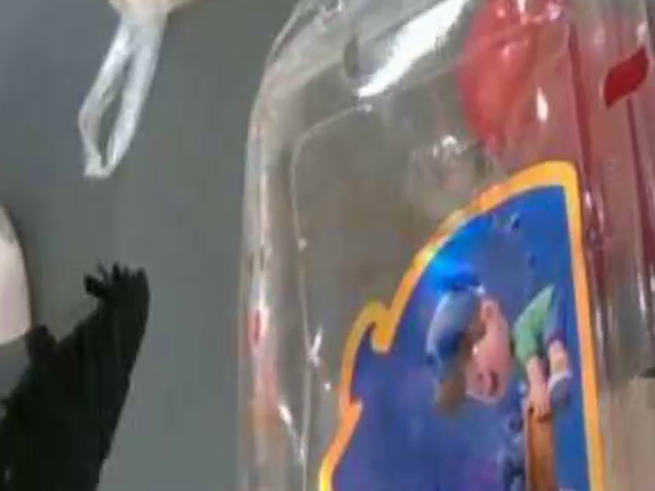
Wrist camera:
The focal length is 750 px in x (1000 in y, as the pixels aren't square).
Question: Identify the one closer to the camera: point 513,403 or point 186,304.
Answer: The closer one is point 513,403.

Question: How far away from the viewer does point 106,181 sit? Roughly is fine.
Answer: Maybe 284 mm.

Question: What is the direct line distance between point 304,89 and point 513,403? Roughly is fine.
Answer: They're about 74 mm apart.

Question: am i right that point 383,222 is further from camera than point 157,378
Reply YES or NO.
Answer: NO

Question: If you measured straight from point 106,181 to point 186,304 with a ruler, what would you get? Roughly is fine.
Answer: They're about 68 mm apart.

